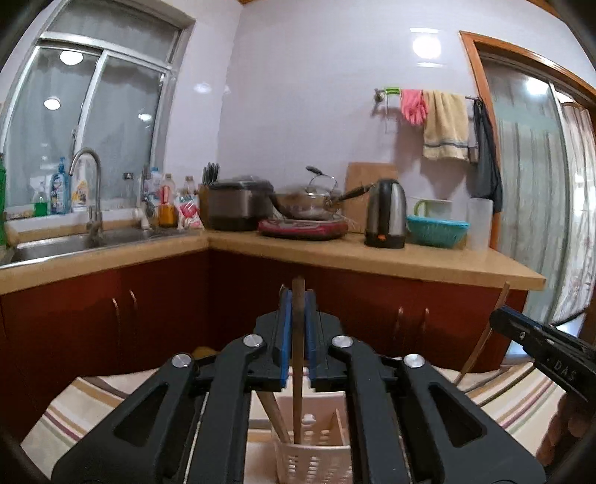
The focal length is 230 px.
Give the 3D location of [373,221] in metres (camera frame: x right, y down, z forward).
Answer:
(0.242, -0.062, 0.716)

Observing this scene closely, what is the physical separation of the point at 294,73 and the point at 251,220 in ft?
3.34

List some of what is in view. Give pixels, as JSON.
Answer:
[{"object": "holder", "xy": [316, 459]}]

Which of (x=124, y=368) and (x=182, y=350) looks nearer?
(x=124, y=368)

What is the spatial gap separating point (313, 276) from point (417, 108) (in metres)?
0.89

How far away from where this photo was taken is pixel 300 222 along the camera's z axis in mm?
841

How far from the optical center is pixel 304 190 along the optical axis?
83.5 centimetres

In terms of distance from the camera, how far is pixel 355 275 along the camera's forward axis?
0.60m

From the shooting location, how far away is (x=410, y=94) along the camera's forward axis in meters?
0.84

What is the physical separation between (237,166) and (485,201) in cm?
142.1

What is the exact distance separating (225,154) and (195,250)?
0.97 meters

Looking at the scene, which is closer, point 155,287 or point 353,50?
point 155,287

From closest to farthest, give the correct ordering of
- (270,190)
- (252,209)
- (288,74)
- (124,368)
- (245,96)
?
(124,368) → (252,209) → (270,190) → (288,74) → (245,96)

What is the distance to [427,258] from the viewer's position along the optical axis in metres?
0.59

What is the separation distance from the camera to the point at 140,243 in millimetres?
604

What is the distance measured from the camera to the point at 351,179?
110.5cm

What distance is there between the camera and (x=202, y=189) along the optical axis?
1.11 metres

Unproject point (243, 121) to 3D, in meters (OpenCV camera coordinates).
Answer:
(-0.380, -0.811, 1.386)
